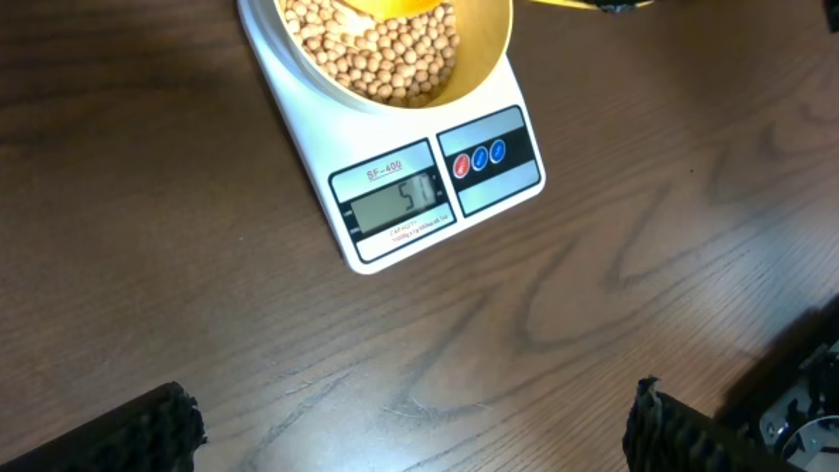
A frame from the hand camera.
Sideways move to line up with the yellow bowl @ (477, 64), please. (in cm) Leave out the unit. Positive means right. -> +3.3
The display @ (405, 198): nearer than 9 centimetres to the end effector's fingertips? Yes or no? -> No
I need to know whether the scale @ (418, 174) is less than 40 centimetres from the hand's fingertips. Yes or no? -> Yes
Would the yellow bowl @ (477, 64) remain out ahead of the end effector after it moves 14 centimetres forward? Yes or no? -> Yes
Please tell me how far I should go up or down in the end effector's frame to center on the yellow bowl @ (477, 64). (in cm) Leave out the unit. Count down as positive. -> -5.5
